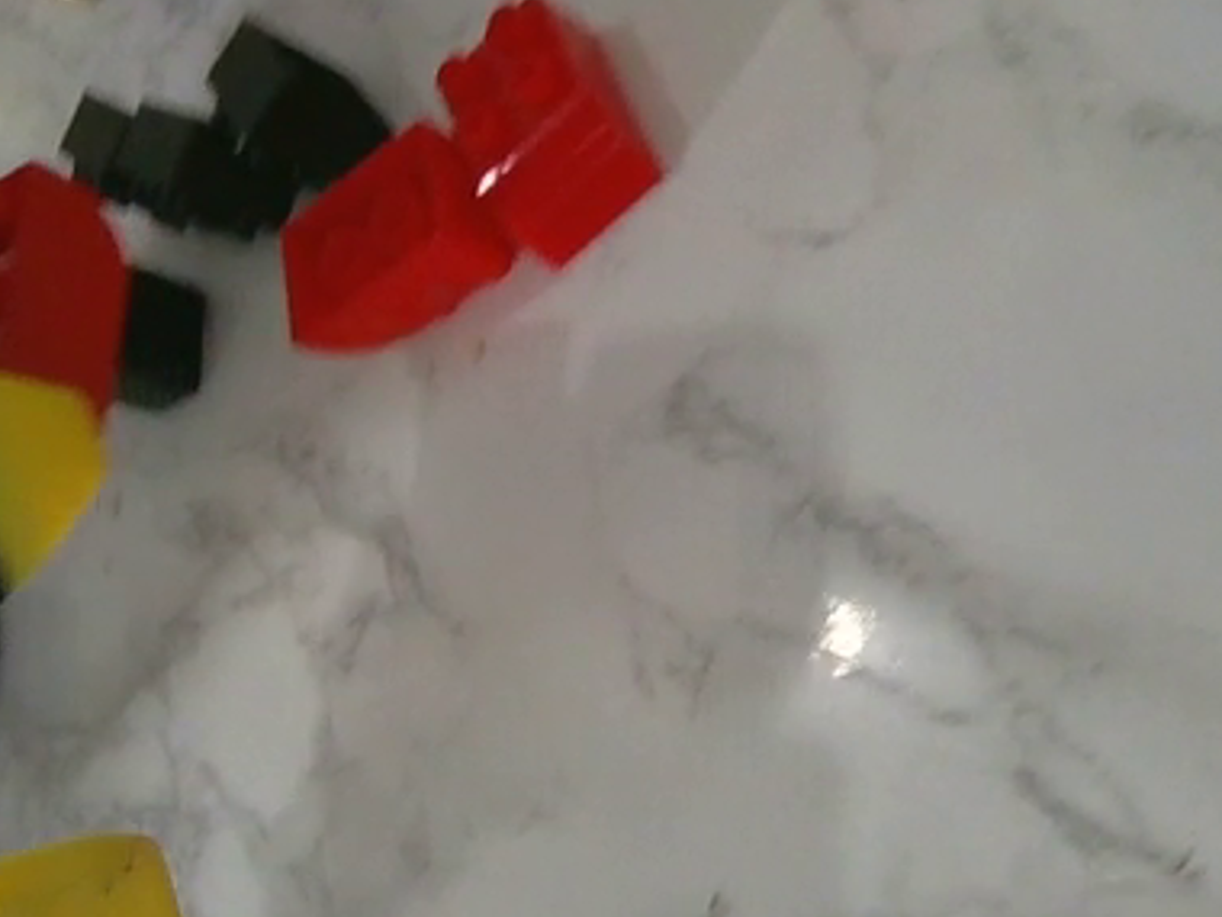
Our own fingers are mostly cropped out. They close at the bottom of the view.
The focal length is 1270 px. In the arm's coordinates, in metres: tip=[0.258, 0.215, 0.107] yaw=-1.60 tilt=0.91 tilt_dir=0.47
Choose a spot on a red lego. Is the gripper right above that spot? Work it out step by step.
Red lego: at (548, 136)
Spot straight below the gripper: (1185, 891)
Offset right in the picture ≈ -0.105 m
Offset up in the picture ≈ 0.139 m
Picture right, in the arm's axes = (cos(yaw), sin(yaw)) = (cos(-1.60), sin(-1.60)) = (-0.029, -1.000)
Picture up, in the arm's axes = (-sin(yaw), cos(yaw)) = (1.000, -0.029)
Move = offset right × picture right + offset up × picture up = -0.105 × (-0.029, -1.000) + 0.139 × (1.000, -0.029) = (0.142, 0.101) m
New position = tip + move = (0.258, 0.215) + (0.142, 0.101) = (0.400, 0.316) m
Distance to move = √(0.142² + 0.101²) = 0.174 m
Lined up (within 0.02 m)? 0.174 ≥ 0.02, so no
